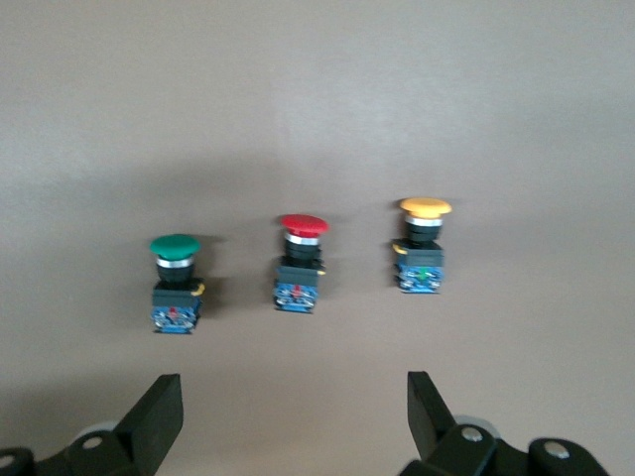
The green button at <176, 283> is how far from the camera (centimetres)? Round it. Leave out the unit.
31
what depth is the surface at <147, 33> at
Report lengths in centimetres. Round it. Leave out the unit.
29
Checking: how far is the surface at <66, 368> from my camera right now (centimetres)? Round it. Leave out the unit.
35
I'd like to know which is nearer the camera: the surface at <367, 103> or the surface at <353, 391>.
surface at <367, 103>
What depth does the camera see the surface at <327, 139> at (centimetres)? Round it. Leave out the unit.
31
